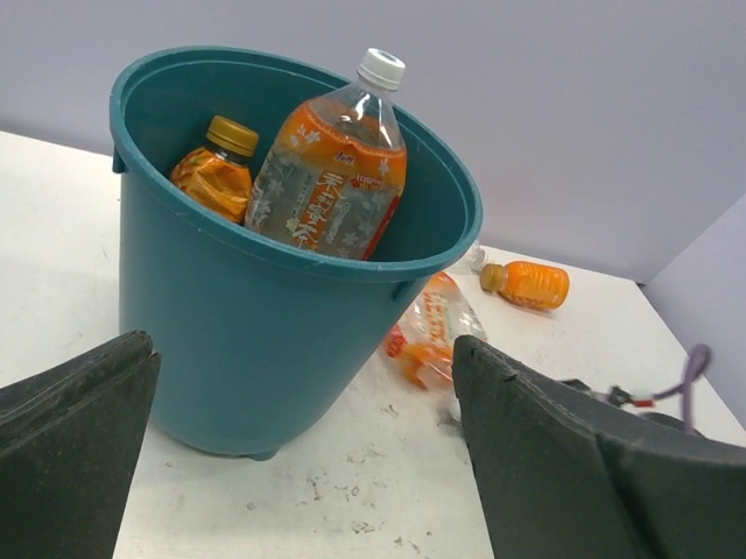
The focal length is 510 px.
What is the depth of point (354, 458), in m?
0.488
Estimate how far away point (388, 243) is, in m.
0.427
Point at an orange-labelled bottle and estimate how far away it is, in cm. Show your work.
Pixel: (529, 284)
Edge pixels: (480, 275), (567, 292)
Size in pixels = √((567 − 480)² + (292 − 275)²) = 89 px
Physical size ≈ 12.5 cm
Distance from the camera = focal length × physical size ÷ size in pixels = 510 × 12.5 ÷ 89 = 71.6 cm
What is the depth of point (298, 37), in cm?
60.1
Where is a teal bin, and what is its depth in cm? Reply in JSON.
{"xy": [268, 317], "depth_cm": 28.2}
